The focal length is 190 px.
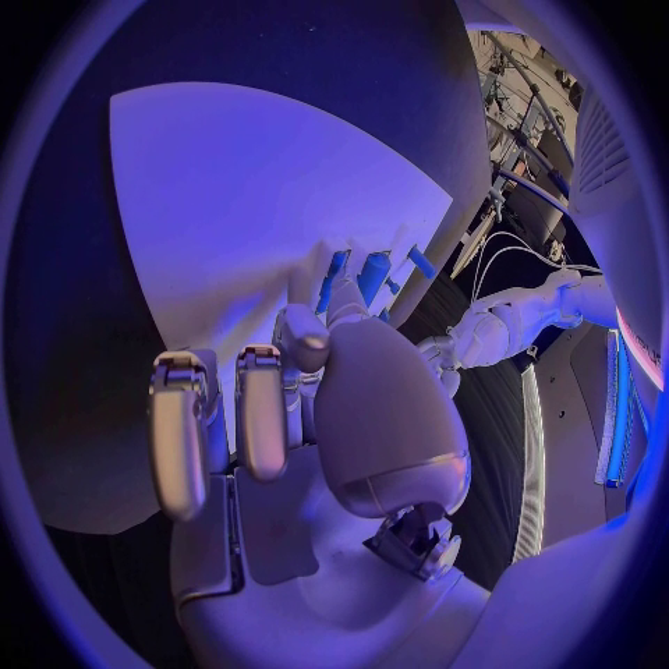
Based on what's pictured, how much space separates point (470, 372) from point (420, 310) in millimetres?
629

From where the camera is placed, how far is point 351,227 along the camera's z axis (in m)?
0.136

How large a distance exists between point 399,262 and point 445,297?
1.962m

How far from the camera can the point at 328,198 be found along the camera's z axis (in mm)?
104

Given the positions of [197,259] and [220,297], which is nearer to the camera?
[197,259]

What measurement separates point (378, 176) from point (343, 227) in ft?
0.136

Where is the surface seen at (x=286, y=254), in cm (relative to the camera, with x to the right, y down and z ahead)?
(-2.7, -4.0, 11.1)

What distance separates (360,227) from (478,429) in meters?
1.557

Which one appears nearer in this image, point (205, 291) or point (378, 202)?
point (205, 291)

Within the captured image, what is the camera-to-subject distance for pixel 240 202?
0.071 metres

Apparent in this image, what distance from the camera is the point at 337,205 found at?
113mm

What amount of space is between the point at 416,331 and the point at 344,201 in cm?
132.7

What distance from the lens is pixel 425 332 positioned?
4.350 ft

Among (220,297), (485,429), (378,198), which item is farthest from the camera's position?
(485,429)

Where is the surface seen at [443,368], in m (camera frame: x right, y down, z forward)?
(0.243, 0.058, 0.354)

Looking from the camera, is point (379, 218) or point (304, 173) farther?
point (379, 218)

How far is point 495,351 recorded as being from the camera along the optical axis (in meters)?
0.283

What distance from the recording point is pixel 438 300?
1.704 m

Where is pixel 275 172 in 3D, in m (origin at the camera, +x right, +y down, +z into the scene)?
(-0.025, -0.060, 0.073)

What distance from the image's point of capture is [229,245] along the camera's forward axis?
8.1 cm

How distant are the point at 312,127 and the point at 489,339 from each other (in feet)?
1.290

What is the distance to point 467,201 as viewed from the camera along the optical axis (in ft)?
1.064

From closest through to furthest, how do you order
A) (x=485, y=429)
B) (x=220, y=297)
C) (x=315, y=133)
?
(x=315, y=133), (x=220, y=297), (x=485, y=429)
